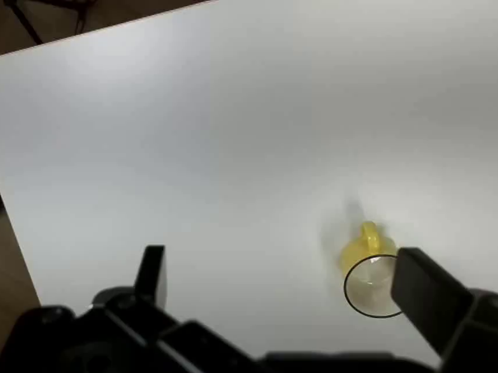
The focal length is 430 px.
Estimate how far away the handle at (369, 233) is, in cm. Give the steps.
Actual size: about 4.4 cm
Edge pixels: (366, 222), (377, 253)
Apparent size = sqrt((377 - 366)^2 + (253 - 222)^2) = 33 px
Distance = focal length * actual size / apparent size = 430 * 4.4 / 33 = 57.3 cm
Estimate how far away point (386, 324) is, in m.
0.673
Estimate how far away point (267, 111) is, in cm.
59.0
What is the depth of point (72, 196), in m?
0.691
